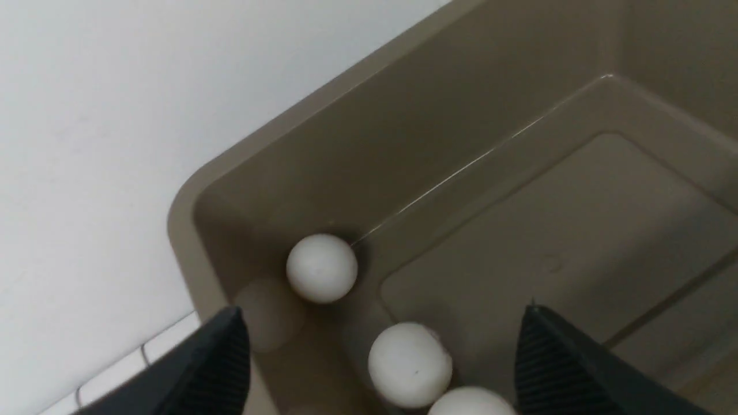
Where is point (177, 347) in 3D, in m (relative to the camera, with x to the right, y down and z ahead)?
(-0.035, 0.024, 0.095)

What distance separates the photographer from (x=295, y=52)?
24.9 centimetres

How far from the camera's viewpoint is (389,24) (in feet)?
0.879

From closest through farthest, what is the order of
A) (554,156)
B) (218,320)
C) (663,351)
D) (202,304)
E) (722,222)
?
1. (218,320)
2. (202,304)
3. (663,351)
4. (722,222)
5. (554,156)

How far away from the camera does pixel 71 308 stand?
277 millimetres

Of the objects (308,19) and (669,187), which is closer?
(308,19)

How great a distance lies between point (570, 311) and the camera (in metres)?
0.256

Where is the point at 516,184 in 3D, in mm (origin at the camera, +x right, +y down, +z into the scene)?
(84, -18, 303)

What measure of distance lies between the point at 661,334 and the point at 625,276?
3.1cm

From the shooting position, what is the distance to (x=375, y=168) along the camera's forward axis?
0.289 m

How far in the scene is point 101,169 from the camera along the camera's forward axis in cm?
23.5

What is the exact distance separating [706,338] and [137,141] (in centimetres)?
27.0

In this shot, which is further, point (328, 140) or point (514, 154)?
point (514, 154)

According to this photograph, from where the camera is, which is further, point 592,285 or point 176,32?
point 592,285

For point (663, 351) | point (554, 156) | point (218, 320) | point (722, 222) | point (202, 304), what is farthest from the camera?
point (554, 156)

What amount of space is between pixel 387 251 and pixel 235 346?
0.199 meters

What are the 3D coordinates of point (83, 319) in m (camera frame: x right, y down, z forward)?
(-0.157, 0.057, 0.286)

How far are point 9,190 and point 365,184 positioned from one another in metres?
0.165

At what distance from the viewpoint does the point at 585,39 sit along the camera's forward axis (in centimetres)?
31.3

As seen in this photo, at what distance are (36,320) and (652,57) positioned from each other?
363 mm

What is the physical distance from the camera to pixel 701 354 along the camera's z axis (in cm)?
23.1

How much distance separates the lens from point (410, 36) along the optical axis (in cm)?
25.6

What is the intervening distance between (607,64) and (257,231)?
0.234 m
